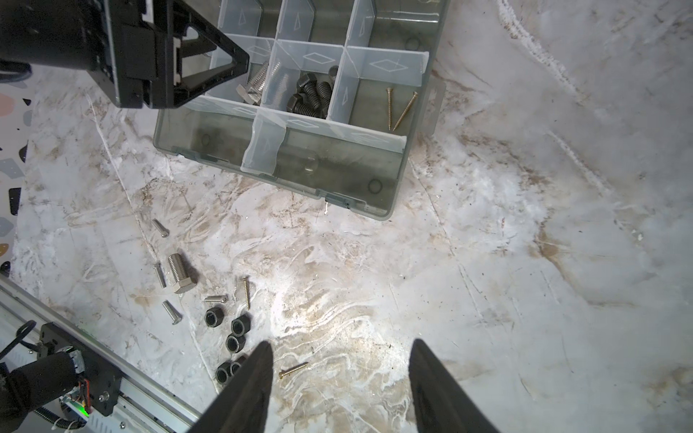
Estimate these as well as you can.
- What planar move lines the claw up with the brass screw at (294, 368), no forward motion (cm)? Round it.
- 5 cm left / 20 cm down.
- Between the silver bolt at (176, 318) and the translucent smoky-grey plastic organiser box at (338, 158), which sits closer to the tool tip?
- The translucent smoky-grey plastic organiser box.
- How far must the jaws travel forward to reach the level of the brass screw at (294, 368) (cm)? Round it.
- 12 cm.
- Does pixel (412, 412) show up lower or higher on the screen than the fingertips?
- Lower.
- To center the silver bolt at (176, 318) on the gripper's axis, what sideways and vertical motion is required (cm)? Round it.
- 23 cm left / 19 cm down.
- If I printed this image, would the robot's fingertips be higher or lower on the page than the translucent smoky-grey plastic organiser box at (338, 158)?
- Lower.
